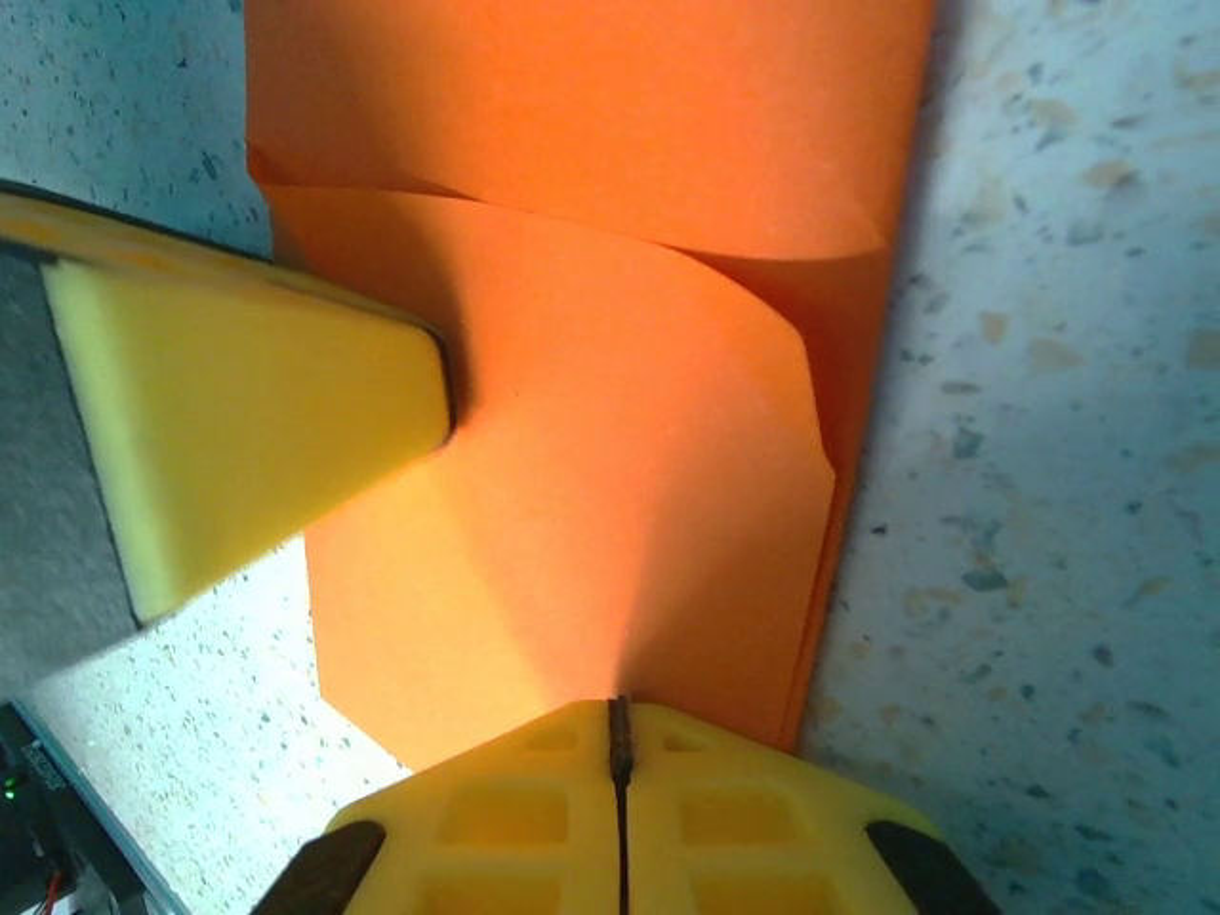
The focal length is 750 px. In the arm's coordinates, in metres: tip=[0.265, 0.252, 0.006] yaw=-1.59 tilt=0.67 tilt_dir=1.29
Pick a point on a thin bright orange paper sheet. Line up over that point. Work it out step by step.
Thin bright orange paper sheet: pixel (616, 528)
Going straight down, the gripper lands at: (631, 736)
Error right in the picture ≈ -0.001 m
Error up in the picture ≈ 0.029 m
Picture right, in the arm's axes = (cos(yaw), sin(yaw)) = (cos(-1.59), sin(-1.59)) = (-0.019, -1.000)
Picture up, in the arm's axes = (-sin(yaw), cos(yaw)) = (1.000, -0.019)
Move = error right × picture right + error up × picture up = -0.001 × (-0.019, -1.000) + 0.029 × (1.000, -0.019) = (0.029, 0.000) m
Goal = tip + move = (0.265, 0.252) + (0.029, 0.000) = (0.294, 0.252) m
Length of the move = √(0.029² + 0.000²) = 0.029 m
Already lined up (within 0.02 m)? 0.029 ≥ 0.02, so no
